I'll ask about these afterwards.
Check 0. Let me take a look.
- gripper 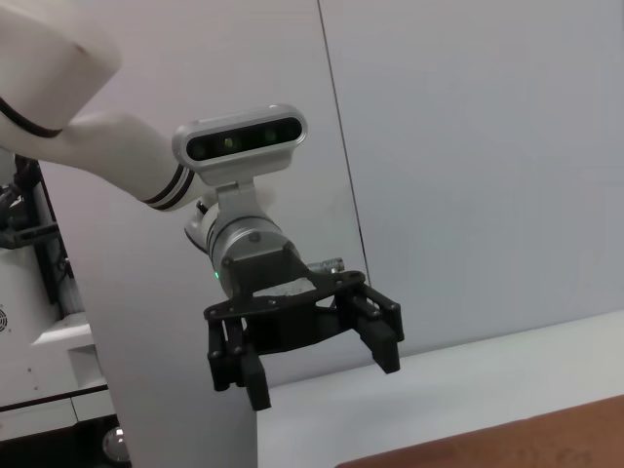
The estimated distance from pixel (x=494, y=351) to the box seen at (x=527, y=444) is 390 millimetres.
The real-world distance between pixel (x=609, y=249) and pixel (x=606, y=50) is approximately 276 millimetres.
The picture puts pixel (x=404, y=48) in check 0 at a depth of 771 millimetres.
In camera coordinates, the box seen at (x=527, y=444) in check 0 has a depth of 430 millimetres.
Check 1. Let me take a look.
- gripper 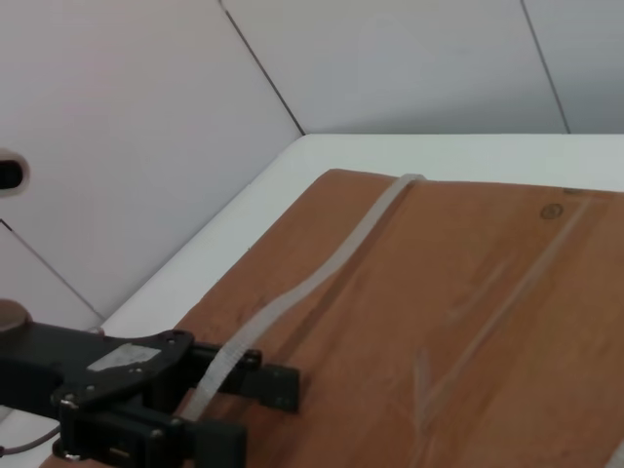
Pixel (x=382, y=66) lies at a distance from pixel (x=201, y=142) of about 270 millimetres.
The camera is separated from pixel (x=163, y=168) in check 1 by 794 millimetres.
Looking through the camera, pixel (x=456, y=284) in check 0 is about 839 millimetres away.
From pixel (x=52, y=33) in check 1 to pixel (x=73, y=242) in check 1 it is 247 millimetres.
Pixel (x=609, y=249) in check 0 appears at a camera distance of 856 millimetres.
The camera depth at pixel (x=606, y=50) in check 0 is 798 millimetres.
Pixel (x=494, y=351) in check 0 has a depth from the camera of 809 millimetres.
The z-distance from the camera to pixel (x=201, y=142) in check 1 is 820 millimetres.
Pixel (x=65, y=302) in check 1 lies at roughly 744 millimetres from the camera.
